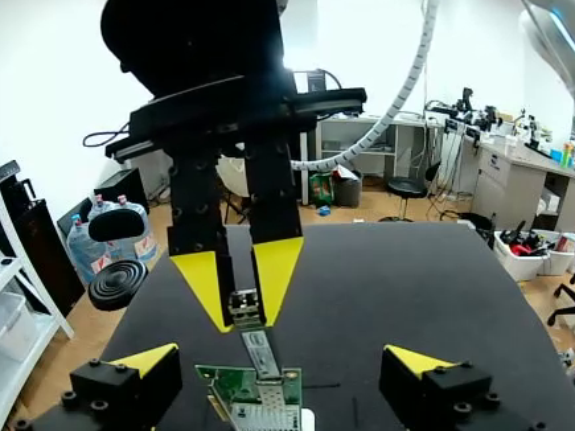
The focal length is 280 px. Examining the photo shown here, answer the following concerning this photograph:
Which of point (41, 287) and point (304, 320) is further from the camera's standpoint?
point (41, 287)

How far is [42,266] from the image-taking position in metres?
1.157

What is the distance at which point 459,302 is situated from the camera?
362 millimetres

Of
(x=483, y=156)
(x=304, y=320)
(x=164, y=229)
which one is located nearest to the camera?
(x=304, y=320)

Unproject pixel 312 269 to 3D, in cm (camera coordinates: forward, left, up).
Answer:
(46.2, -4.3, -9.0)

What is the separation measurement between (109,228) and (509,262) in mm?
2263

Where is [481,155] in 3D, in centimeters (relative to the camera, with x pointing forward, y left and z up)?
(162.3, -139.7, 47.7)

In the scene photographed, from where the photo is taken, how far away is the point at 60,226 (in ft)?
5.223

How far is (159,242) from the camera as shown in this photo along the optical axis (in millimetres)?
2057

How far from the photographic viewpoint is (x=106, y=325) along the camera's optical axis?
4.150ft

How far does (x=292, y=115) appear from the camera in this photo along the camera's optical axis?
12.6 centimetres

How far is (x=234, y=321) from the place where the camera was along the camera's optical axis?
12.1 cm

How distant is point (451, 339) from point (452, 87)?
9.954 ft

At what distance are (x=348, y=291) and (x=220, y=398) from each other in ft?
0.953

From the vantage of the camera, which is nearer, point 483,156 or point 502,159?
point 502,159

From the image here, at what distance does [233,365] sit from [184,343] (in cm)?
8.1

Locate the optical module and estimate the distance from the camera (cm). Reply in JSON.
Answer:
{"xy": [245, 308], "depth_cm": 11.8}

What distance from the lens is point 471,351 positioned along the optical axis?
0.914 feet
